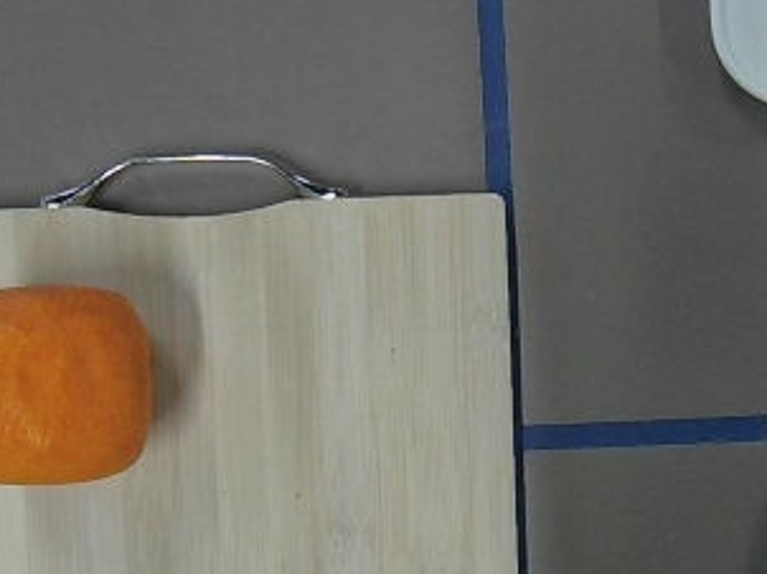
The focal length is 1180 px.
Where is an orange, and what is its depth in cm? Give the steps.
Pixel: (46, 361)
Opposite edges: (46, 285), (46, 483)
Span in pixels = 483 − 285 = 198 px
Actual span ≈ 6.6 cm
Distance from the camera = focal length × actual span / span in pixels = 1180 × 6.6 / 198 = 39.3 cm
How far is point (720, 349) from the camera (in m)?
0.456
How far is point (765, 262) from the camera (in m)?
0.453
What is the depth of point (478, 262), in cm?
44.6
